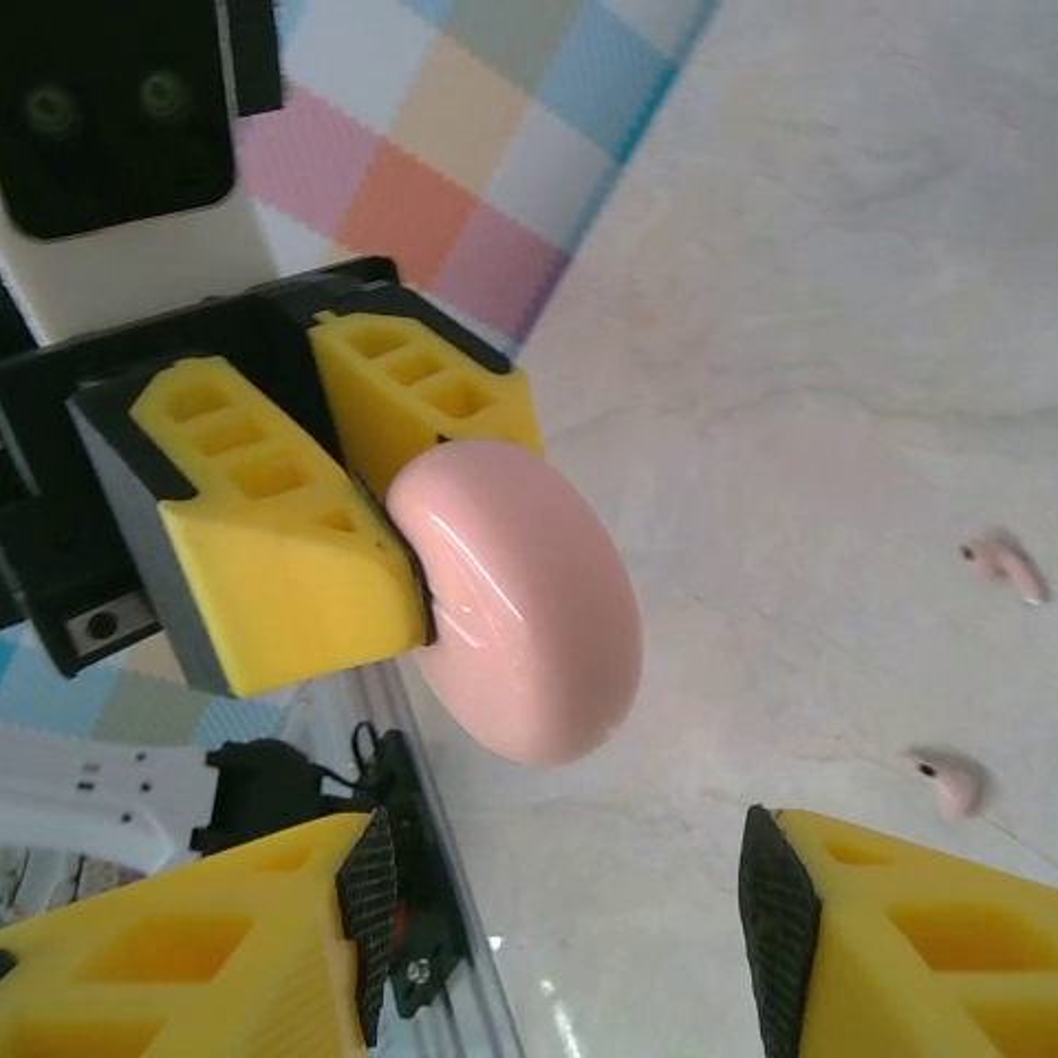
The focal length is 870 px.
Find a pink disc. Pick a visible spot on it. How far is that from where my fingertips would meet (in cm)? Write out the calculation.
Where the fingertips would meet: at (565, 858), depth ≈ 9.3 cm
Pink disc: at (530, 662), depth ≈ 10.9 cm
Forward = object depth − fingertip depth = 10.9 − 9.3 = 1.6 cm
Right of the fingertips ≈ -0.4 cm
Down from the fingertips ≈ -1.9 cm
Total distance = √(forward² + right² + down²) = √(1.6² + (-0.4)² + (-1.9)²) = 2.5 cm
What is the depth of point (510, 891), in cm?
48.2
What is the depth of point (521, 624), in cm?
10.7
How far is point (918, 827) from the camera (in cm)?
30.6
